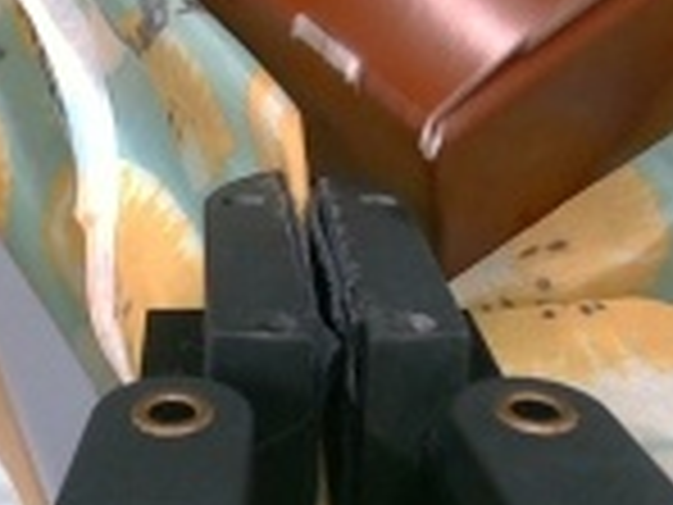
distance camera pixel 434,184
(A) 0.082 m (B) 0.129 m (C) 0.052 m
B
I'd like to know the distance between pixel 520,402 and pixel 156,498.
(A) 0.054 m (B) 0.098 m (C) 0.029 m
C
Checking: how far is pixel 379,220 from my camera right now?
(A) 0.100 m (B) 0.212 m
A
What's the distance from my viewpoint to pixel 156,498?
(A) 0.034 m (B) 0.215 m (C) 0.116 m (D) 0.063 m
D
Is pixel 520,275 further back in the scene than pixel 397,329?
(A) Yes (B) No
A
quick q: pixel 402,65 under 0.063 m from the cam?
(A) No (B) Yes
A
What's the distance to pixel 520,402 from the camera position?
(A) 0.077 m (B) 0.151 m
A
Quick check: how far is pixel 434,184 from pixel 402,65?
0.016 m.
